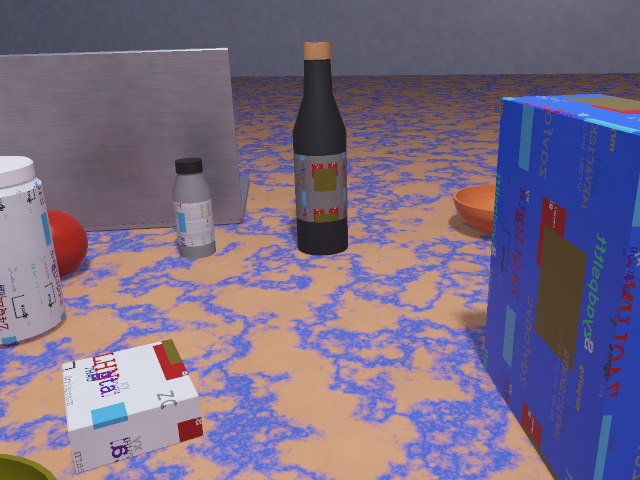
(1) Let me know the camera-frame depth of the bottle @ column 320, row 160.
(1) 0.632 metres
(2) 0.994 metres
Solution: (1) 0.632 metres
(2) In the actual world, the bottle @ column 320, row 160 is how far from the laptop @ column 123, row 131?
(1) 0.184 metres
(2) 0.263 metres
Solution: (2) 0.263 metres
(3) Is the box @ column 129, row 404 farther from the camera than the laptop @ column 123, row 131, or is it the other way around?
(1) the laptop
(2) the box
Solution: (1) the laptop
